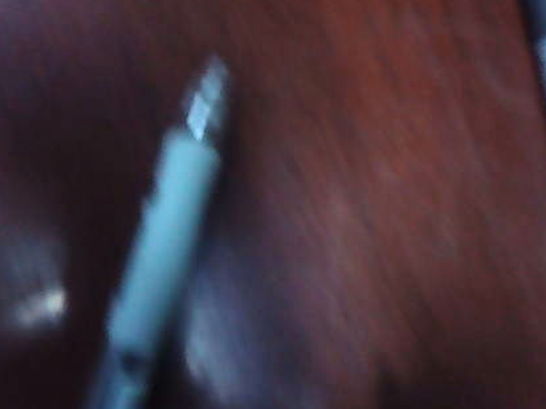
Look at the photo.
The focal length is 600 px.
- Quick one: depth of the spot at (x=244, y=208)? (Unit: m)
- Approximately 0.122 meters.
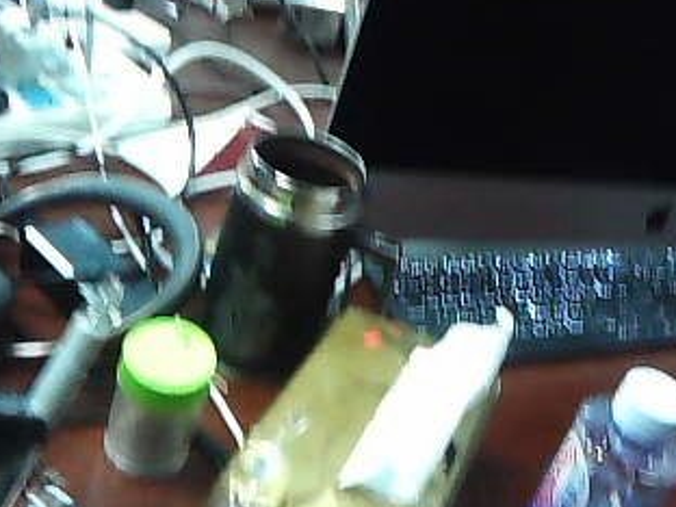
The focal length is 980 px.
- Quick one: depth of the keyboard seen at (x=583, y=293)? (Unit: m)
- Approximately 0.866 meters.
